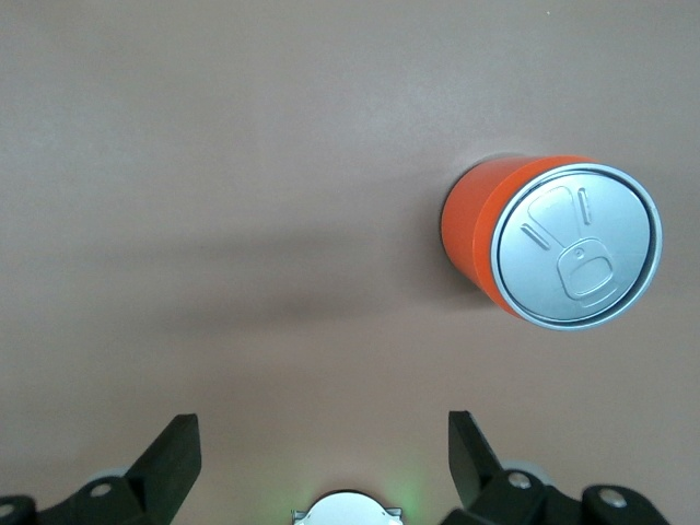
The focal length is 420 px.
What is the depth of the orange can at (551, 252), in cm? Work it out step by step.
True size: about 17.2 cm
Opposite edges: (551, 156), (551, 328)
Size in pixels = 328 - 156 = 172 px
Distance = focal length * true size / size in pixels = 420 * 17.2 / 172 = 42.0 cm
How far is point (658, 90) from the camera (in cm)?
55.8
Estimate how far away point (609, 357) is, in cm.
64.8
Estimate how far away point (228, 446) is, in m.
0.70
